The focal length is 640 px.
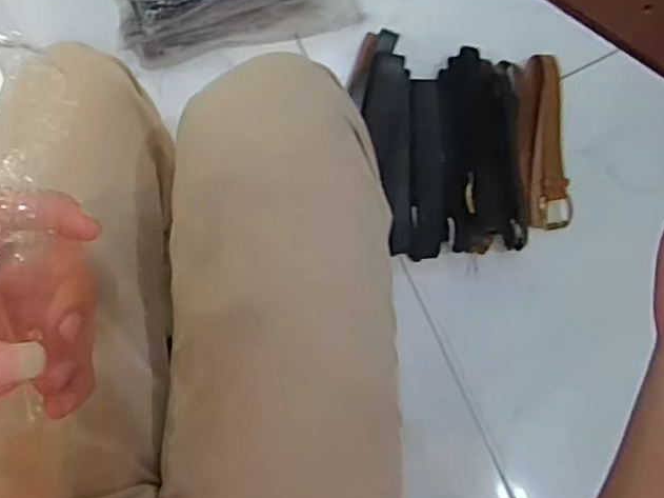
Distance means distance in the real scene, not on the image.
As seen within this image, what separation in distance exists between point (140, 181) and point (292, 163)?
0.20 metres

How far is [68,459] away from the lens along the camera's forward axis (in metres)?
0.43

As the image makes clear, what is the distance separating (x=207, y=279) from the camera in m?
0.36

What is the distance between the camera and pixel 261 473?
373 mm

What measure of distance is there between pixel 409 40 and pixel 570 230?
1.207ft

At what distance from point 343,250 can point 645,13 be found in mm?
181

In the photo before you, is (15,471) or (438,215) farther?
(438,215)

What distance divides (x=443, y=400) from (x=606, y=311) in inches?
10.15

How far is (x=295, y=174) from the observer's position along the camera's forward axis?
33.0 centimetres

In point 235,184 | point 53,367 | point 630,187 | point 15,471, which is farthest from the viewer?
point 630,187

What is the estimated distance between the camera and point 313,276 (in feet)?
1.10

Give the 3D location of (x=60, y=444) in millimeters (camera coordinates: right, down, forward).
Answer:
(-182, 128, 427)

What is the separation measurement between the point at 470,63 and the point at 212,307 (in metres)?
0.62

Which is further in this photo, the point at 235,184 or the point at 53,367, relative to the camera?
the point at 235,184

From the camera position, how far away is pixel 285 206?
1.092 ft

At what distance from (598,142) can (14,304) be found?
2.864 ft

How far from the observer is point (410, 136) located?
88.0 centimetres

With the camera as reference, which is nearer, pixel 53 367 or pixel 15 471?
pixel 53 367

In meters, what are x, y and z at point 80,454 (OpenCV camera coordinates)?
(-0.171, 0.136, 0.435)

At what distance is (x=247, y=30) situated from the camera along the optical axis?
0.82 m

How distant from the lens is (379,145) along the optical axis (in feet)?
2.81

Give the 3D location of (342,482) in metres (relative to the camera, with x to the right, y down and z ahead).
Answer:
(0.004, 0.128, 0.375)

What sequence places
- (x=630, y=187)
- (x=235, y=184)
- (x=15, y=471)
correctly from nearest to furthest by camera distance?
(x=235, y=184)
(x=15, y=471)
(x=630, y=187)
